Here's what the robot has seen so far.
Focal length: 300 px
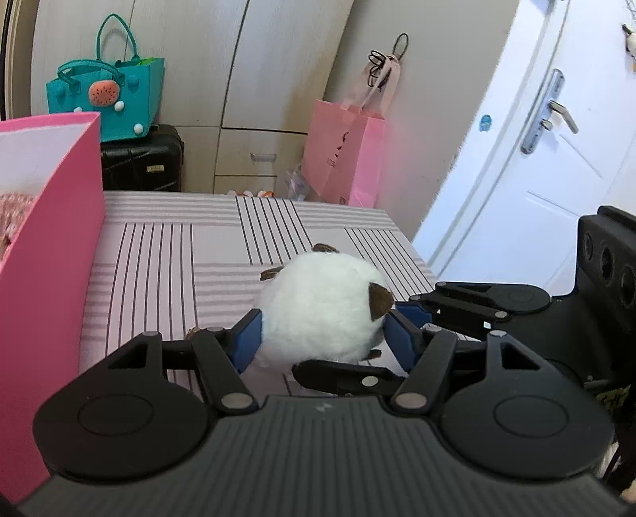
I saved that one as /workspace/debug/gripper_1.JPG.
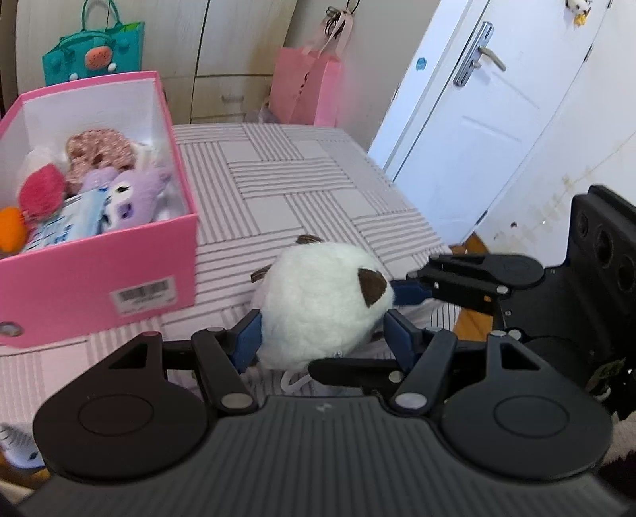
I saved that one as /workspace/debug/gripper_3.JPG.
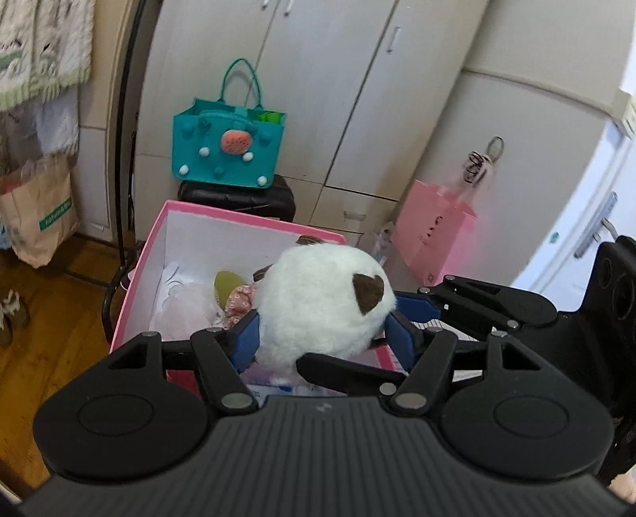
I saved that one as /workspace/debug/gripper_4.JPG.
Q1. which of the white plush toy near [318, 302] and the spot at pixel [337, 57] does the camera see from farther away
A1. spot at pixel [337, 57]

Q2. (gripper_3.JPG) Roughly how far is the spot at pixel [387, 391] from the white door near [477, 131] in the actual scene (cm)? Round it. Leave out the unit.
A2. 102

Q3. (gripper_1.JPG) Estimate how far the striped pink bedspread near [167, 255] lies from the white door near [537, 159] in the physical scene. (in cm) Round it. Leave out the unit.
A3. 76

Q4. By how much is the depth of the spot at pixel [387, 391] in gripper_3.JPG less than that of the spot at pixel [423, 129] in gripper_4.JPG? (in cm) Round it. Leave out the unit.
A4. 92

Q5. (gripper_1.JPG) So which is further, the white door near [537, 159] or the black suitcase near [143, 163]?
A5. black suitcase

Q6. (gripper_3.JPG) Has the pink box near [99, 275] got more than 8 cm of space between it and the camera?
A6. yes

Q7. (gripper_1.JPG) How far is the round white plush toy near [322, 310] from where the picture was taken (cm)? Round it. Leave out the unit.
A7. 14

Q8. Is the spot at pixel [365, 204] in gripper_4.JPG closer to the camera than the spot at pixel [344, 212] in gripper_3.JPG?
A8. no

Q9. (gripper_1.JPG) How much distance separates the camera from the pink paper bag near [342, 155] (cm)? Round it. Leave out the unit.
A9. 74

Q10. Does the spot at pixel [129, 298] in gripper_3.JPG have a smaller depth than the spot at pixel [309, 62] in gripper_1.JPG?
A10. yes

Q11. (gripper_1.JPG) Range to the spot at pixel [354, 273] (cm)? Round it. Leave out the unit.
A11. 15

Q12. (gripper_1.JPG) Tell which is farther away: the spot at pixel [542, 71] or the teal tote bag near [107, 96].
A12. teal tote bag near [107, 96]

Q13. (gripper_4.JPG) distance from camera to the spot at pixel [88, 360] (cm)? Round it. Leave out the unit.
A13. 70

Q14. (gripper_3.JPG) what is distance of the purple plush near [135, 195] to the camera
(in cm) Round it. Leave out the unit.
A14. 23

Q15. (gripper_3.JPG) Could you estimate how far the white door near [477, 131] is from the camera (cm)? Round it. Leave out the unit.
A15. 87

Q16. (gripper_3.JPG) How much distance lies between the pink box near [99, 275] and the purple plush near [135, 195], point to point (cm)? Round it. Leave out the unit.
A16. 11

